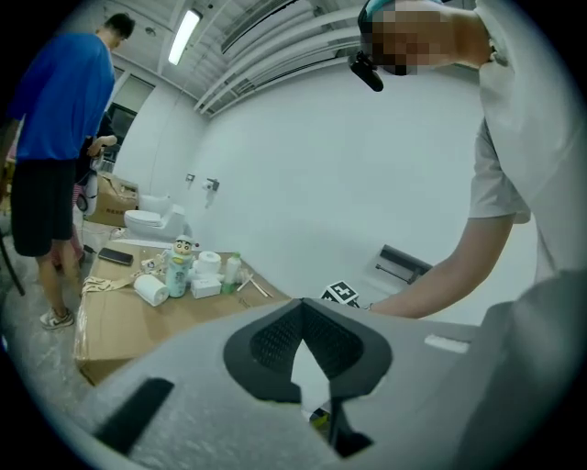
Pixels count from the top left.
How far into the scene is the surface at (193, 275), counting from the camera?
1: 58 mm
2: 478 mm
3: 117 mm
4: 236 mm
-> 2
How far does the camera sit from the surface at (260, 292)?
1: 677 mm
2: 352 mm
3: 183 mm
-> 1
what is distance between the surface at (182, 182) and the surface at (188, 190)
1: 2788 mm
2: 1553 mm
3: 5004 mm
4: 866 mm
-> 4
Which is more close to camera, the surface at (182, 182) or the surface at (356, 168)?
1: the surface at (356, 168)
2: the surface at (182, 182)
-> 1
